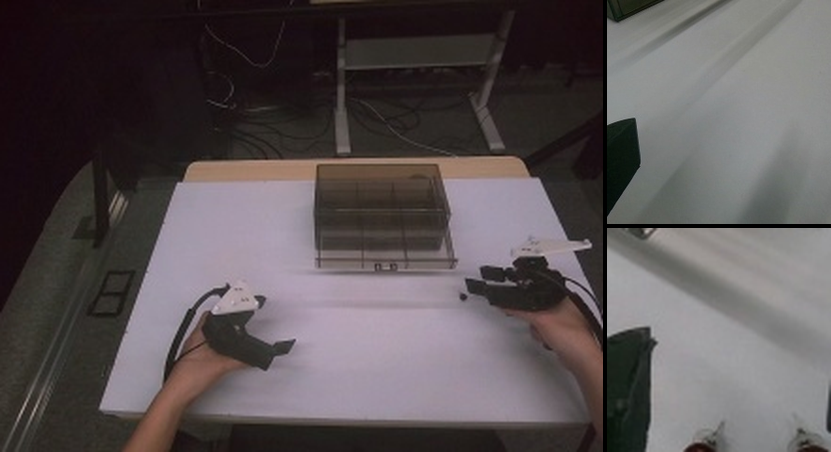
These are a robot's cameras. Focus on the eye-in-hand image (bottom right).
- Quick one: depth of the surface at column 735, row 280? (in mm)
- 184 mm
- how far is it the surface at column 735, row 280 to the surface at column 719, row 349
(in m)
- 0.03 m
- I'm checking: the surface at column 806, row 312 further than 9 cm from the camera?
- yes
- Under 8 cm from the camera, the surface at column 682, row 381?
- no
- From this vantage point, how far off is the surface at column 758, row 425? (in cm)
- 15 cm
